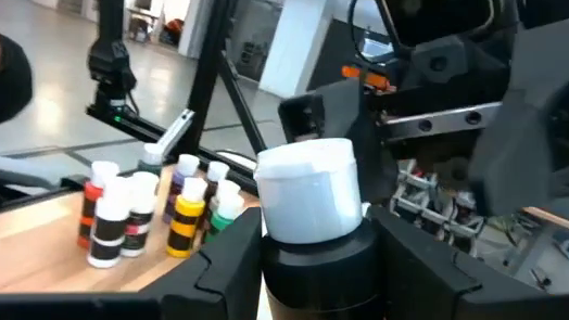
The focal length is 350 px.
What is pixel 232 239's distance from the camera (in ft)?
0.264

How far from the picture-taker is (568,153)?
120 millimetres

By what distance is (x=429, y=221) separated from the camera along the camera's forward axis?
2.144 metres

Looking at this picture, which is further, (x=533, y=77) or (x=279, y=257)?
(x=533, y=77)

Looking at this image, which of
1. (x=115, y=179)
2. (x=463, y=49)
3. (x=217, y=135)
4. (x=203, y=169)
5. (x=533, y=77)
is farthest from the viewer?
(x=217, y=135)

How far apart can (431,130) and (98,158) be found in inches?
104.91

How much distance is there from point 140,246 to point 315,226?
37.9cm

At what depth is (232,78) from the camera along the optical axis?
65.5 centimetres

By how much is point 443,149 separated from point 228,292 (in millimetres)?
138

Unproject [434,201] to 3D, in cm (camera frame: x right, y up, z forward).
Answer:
(92.6, -25.4, 217.4)

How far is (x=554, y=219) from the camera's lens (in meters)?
1.819

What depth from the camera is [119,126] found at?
780mm

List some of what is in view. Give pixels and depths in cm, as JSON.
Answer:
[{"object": "bottle", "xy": [308, 214], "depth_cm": 8.3}]

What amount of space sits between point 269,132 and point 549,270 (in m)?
2.996

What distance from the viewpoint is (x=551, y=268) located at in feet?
10.597

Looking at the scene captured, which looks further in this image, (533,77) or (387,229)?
(533,77)

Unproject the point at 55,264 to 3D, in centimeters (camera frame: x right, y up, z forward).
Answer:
(-23.9, -10.9, 35.9)

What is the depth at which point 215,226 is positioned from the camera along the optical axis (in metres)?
0.410
